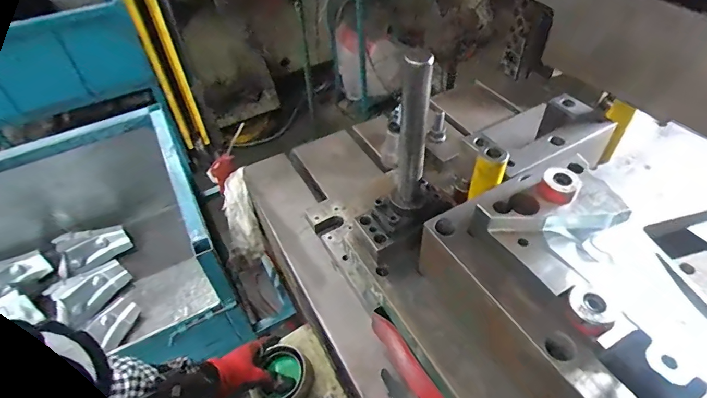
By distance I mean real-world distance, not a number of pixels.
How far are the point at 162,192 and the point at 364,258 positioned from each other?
115.8cm

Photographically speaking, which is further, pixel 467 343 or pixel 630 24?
pixel 467 343

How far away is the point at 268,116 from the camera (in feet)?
9.432

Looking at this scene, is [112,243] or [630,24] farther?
[112,243]

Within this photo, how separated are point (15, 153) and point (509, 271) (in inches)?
50.16

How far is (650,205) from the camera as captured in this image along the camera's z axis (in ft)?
2.145

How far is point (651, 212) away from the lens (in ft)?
2.108

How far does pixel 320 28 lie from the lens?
250.7 cm

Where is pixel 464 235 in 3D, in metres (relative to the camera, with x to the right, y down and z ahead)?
(0.140, 0.046, 0.511)

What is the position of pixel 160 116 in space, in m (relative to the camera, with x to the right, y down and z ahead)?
(-0.580, -0.249, 1.220)

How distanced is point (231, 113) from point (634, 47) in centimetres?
264.3

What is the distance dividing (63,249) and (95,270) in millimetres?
138

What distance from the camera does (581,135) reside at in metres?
0.631

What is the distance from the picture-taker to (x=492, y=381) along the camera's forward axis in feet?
1.566

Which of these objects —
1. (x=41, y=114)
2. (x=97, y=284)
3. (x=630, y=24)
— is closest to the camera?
(x=630, y=24)

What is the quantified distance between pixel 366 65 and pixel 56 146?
201.1cm

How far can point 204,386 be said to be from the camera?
48.5 cm

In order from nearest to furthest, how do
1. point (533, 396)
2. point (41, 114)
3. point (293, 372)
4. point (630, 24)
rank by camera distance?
1. point (630, 24)
2. point (533, 396)
3. point (293, 372)
4. point (41, 114)

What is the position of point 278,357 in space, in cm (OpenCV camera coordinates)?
(-12.2, 25.5, 65.4)

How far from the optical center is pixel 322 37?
8.409 feet

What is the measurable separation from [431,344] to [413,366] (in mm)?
62

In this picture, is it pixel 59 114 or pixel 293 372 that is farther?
pixel 59 114

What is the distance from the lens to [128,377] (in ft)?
1.409
